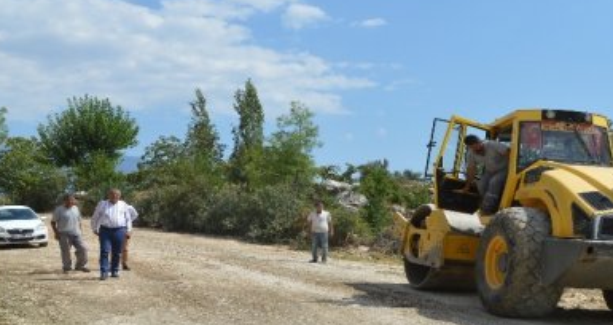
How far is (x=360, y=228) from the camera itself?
86.7ft

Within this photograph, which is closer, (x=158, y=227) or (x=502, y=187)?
(x=502, y=187)

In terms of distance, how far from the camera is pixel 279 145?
4257cm

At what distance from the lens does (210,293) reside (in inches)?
503

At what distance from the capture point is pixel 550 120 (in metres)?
12.1

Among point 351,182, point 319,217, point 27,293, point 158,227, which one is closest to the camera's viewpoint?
point 27,293

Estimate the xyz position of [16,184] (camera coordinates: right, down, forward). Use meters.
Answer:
(-17.12, 1.27, 52.26)

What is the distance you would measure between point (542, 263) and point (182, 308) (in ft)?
14.9

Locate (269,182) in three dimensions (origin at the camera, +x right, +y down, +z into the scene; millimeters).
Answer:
(-1668, 911, 40598)

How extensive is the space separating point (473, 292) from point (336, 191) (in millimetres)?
27342

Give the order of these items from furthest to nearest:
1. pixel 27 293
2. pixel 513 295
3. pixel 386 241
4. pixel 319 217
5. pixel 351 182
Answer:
pixel 351 182
pixel 386 241
pixel 319 217
pixel 27 293
pixel 513 295

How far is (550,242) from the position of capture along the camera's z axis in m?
10.4

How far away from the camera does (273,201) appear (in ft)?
93.3

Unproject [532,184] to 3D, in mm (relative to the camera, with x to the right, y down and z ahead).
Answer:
(2927, 282, 11640)

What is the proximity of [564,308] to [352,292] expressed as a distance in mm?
3068

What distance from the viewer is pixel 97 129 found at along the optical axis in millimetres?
56944

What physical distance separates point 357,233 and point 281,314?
15.6 m

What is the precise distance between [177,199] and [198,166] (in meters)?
3.56

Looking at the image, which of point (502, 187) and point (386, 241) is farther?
point (386, 241)

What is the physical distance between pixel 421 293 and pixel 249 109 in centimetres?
4385

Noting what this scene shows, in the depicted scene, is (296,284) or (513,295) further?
(296,284)

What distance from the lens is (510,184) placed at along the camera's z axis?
479 inches

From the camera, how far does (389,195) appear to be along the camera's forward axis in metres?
37.3
